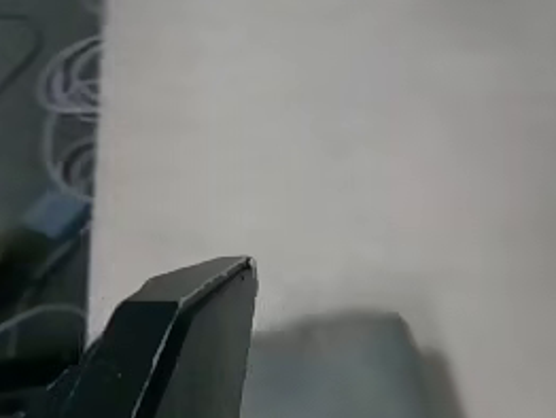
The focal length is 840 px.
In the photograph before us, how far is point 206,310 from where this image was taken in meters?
0.083

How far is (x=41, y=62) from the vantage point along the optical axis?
115.4 centimetres

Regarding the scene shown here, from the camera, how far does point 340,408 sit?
0.221 m

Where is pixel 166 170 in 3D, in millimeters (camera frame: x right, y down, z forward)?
(-37, -13, 294)

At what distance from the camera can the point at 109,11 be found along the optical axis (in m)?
0.352

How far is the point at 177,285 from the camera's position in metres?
0.088

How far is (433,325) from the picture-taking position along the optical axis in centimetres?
24.3

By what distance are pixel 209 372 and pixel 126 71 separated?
0.259 meters

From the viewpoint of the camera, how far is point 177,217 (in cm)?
28.1

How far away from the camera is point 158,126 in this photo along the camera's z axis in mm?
307

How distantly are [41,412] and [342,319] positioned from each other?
0.182 meters

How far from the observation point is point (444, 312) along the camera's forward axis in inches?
9.64

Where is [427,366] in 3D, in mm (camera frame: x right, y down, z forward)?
(43, 44, 235)

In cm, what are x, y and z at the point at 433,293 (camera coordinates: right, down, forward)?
(4.7, 2.6, 25.0)
